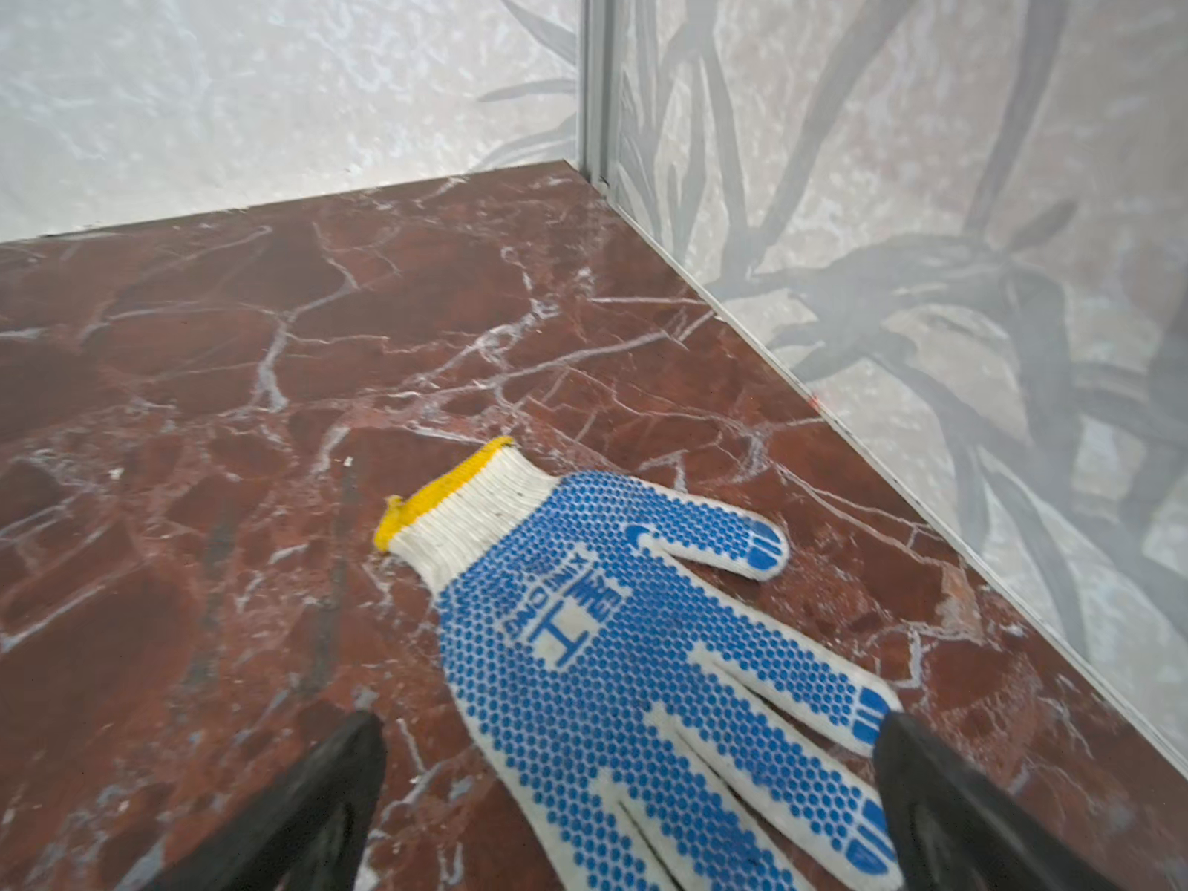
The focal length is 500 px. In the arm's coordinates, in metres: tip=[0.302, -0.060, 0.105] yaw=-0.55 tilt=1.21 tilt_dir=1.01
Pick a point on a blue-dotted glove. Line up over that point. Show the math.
Blue-dotted glove: pixel (624, 681)
Going straight down, the gripper lands at: (616, 824)
Offset right in the image ≈ 0.001 m
Offset up in the image ≈ 0.042 m
Image right, in the arm's axes = (cos(yaw), sin(yaw)) = (cos(-0.55), sin(-0.55)) = (0.853, -0.523)
Image up, in the arm's axes = (-sin(yaw), cos(yaw)) = (0.523, 0.853)
Move = offset right * image right + offset up * image up = 0.001 * (0.853, -0.523) + 0.042 * (0.523, 0.853) = (0.023, 0.035) m
Target = tip + move = (0.302, -0.060) + (0.023, 0.035) = (0.325, -0.025) m
Length of the move = sqrt(0.023^2 + 0.035^2) = 0.042 m
Lined up before the move (within 0.02 m)? 0.042 >= 0.02, so no
